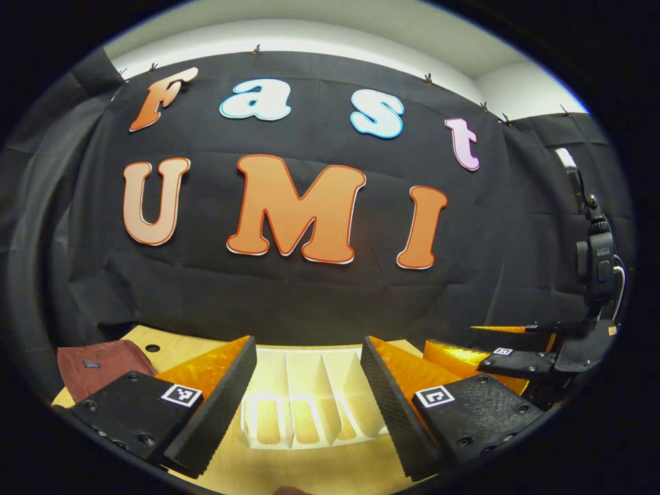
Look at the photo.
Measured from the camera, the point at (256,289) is 63 cm away.
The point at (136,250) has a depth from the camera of 51 cm.
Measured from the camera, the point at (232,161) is 53 cm away.
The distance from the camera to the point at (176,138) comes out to 47 cm.
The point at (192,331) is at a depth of 62 cm.
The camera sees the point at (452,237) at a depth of 72 cm.
